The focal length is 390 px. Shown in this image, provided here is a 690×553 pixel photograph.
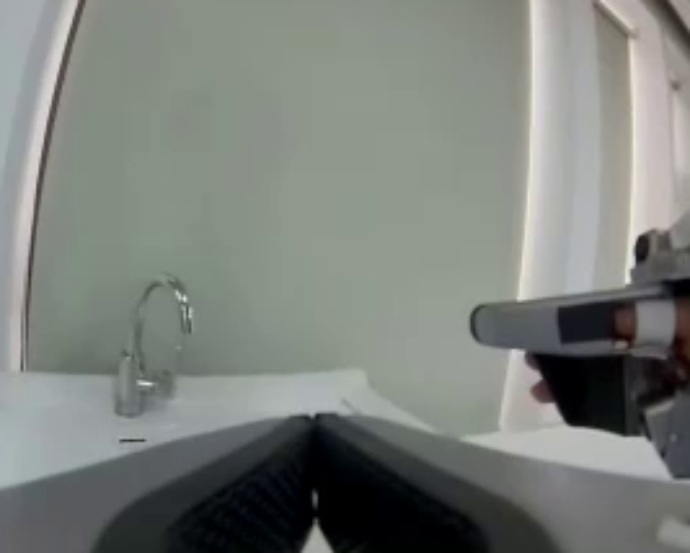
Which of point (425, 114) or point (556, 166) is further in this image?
point (556, 166)

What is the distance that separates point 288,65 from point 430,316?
2.722 ft

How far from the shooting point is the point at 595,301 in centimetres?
18.5

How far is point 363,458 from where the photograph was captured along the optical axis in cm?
8.5

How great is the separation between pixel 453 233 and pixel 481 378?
0.55 metres

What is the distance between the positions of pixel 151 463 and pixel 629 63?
280.5 cm

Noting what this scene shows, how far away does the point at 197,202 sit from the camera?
80.4 centimetres

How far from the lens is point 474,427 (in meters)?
1.41

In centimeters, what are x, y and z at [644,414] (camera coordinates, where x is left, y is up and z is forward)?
(-18.6, -8.9, 21.1)

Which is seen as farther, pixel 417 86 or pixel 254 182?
pixel 417 86

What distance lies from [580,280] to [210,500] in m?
1.57

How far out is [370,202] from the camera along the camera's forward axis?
103.8 cm

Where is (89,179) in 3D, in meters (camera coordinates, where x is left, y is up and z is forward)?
(0.525, 0.192, 0.682)

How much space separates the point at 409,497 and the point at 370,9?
120.7cm

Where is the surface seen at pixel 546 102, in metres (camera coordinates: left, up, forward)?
(-0.802, 0.660, 1.359)

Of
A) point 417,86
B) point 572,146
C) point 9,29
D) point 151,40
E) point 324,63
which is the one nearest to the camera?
point 9,29

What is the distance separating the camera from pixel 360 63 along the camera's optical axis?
0.97 meters

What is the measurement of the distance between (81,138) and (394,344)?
3.163ft

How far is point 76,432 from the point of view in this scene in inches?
20.19

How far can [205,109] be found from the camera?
0.78 m

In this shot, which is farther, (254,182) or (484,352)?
(484,352)

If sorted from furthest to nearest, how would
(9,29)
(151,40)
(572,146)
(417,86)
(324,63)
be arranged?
(572,146), (417,86), (324,63), (151,40), (9,29)

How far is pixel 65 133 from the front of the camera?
645mm
